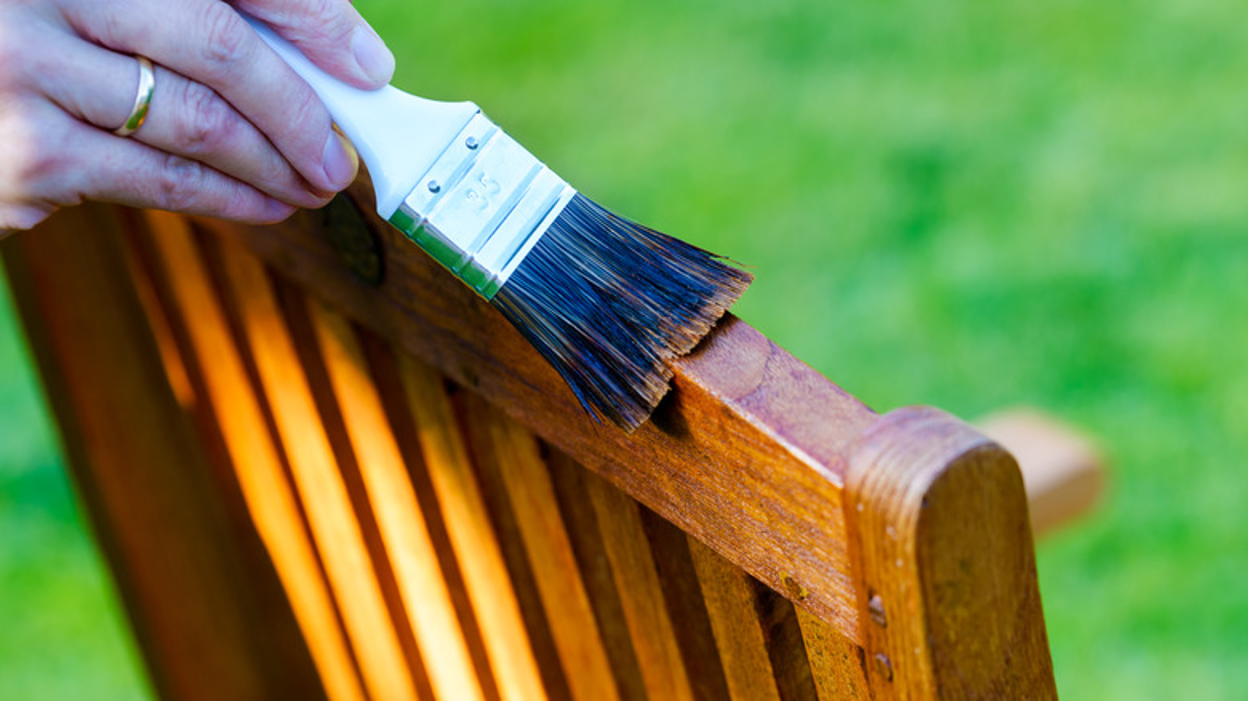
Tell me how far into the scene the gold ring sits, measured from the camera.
About 565 millimeters.
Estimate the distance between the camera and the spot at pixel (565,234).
About 557 millimeters.
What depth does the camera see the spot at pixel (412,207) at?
About 556 millimeters.
